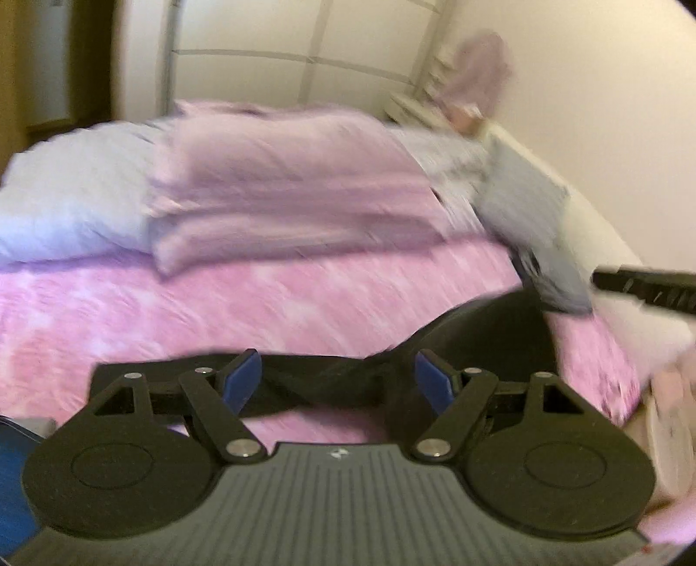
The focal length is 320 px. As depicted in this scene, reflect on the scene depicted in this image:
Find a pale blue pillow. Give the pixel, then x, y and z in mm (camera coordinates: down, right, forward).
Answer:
(74,204), at (-178, -623, 550)

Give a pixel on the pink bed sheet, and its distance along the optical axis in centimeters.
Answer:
(269, 304), 68.9 centimeters

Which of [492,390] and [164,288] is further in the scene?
[164,288]

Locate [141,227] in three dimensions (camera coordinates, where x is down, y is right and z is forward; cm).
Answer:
(-11.3, -42.4, 58.8)

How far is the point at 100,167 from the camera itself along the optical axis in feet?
2.199

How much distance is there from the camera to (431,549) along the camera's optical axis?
1.40 inches

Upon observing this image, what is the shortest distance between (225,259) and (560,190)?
128.1cm

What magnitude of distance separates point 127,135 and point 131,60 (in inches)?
42.93

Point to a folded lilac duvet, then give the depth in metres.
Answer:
(282, 187), 0.673 metres

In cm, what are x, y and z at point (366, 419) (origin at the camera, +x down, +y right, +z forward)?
(25.1, 4.5, 55.9)

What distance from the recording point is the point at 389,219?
85.9cm

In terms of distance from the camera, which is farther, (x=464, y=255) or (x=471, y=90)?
(x=471, y=90)

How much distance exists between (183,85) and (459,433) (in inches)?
90.01

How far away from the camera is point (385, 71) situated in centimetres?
200.0

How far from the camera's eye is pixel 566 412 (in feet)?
0.233

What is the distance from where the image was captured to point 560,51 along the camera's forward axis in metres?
1.080

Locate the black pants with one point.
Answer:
(474, 322)

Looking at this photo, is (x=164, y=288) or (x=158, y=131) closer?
(x=164, y=288)

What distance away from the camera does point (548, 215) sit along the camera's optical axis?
112.2cm

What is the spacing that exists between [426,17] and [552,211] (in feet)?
5.713

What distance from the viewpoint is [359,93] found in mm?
2097
